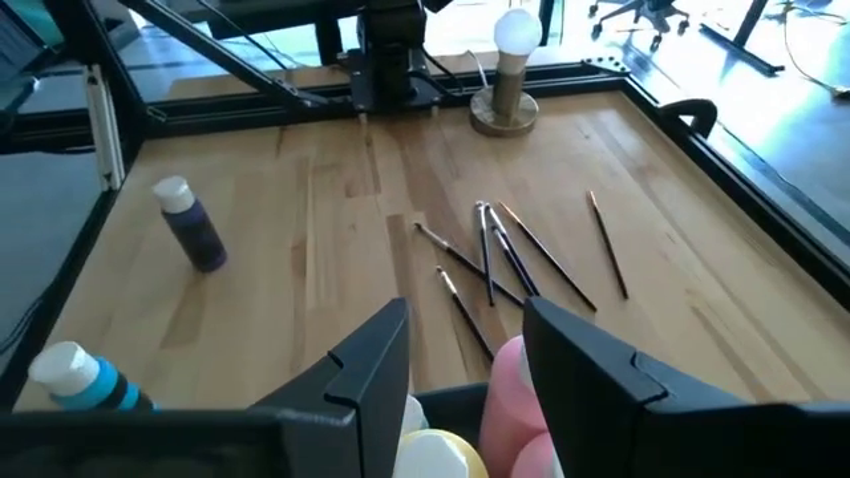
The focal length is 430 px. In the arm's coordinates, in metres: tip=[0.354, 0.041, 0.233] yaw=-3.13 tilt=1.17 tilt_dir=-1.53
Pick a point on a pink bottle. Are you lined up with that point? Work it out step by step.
Pink bottle: at (511, 420)
Where the gripper would land, going straight down: (472, 451)
Gap right in the image ≈ 0.020 m
Gap up in the image ≈ 0.020 m
Image right, in the arm's axes = (cos(yaw), sin(yaw)) = (cos(-3.13), sin(-3.13)) = (-1.000, -0.012)
Image up, in the arm's axes = (-sin(yaw), cos(yaw)) = (0.012, -1.000)
Move = gap right × image right + gap up × image up = 0.020 × (-1.000, -0.012) + 0.020 × (0.012, -1.000) = (-0.020, -0.020) m
Goal = tip + move = (0.354, 0.041) + (-0.020, -0.020) = (0.334, 0.021) m
Length of the move = √((-0.020)² + (-0.020)²) = 0.028 m
Lined up (within 0.02 m)? 0.028 ≥ 0.02, so no
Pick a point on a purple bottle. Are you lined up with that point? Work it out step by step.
Purple bottle: at (183, 213)
Where the gripper would land, going straight down: (472, 451)
Gap right in the image ≈ -0.243 m
Gap up in the image ≈ 0.226 m
Image right, in the arm's axes = (cos(yaw), sin(yaw)) = (cos(-3.13), sin(-3.13)) = (-1.000, -0.012)
Image up, in the arm's axes = (-sin(yaw), cos(yaw)) = (0.012, -1.000)
Move = gap right × image right + gap up × image up = -0.243 × (-1.000, -0.012) + 0.226 × (0.012, -1.000) = (0.246, -0.223) m
Goal = tip + move = (0.354, 0.041) + (0.246, -0.223) = (0.600, -0.182) m
Length of the move = √(0.246² + (-0.223)²) = 0.332 m
Lined up (within 0.02 m)? 0.332 ≥ 0.02, so no
